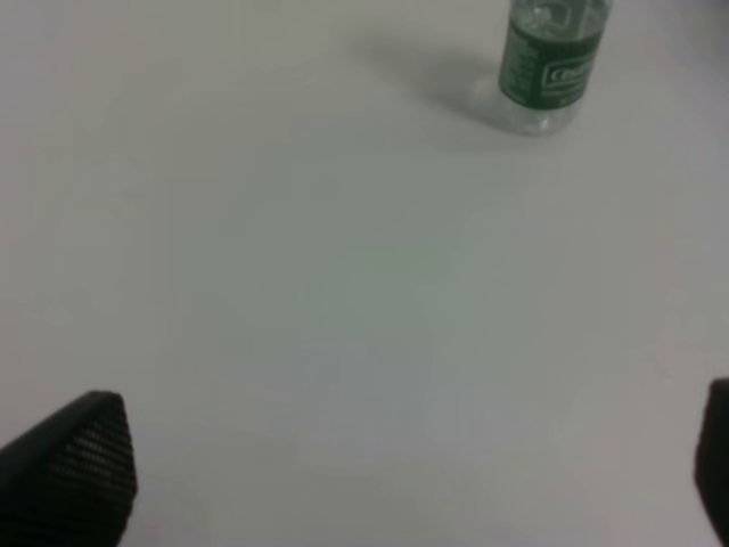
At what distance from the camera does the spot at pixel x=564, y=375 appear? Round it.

Roughly 36 centimeters

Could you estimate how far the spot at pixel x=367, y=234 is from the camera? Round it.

Roughly 42 centimeters

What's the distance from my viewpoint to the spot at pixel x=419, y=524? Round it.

Roughly 31 centimeters

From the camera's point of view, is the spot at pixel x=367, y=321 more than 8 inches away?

Yes

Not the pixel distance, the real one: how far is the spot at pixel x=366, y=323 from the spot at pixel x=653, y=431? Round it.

Roughly 15 centimeters

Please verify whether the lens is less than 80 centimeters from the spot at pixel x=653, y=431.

Yes

